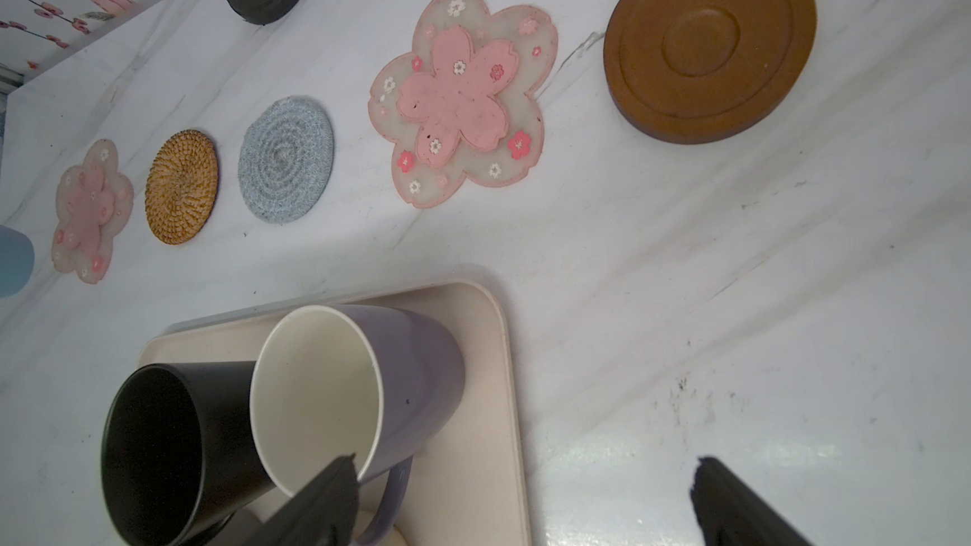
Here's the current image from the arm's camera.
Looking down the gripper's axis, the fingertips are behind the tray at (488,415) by 0.114 meters.
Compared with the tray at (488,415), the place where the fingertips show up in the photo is lower.
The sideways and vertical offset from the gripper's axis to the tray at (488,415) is 0.020 meters left and 0.100 meters down.
